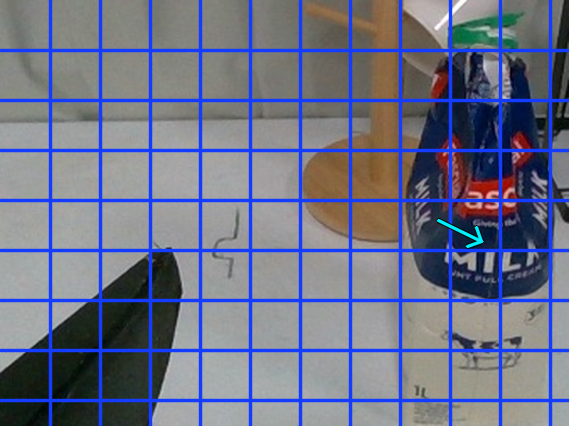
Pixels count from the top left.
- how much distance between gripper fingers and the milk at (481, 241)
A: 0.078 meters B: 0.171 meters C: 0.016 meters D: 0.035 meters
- B
